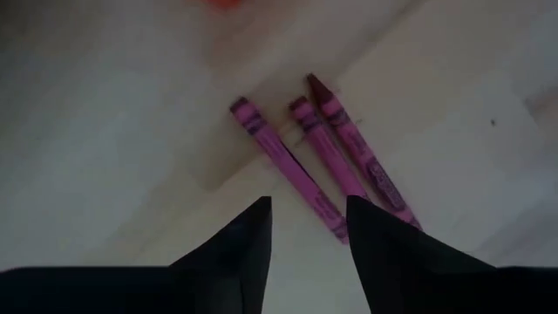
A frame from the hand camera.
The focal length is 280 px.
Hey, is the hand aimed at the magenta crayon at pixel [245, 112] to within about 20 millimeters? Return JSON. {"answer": false}
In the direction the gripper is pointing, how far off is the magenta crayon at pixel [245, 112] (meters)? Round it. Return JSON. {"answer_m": 0.02}
